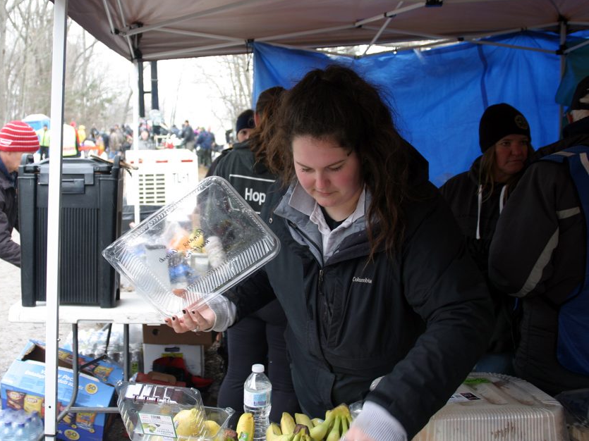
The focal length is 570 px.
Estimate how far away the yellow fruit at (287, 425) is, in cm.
170.3
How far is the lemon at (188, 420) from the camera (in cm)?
175.9
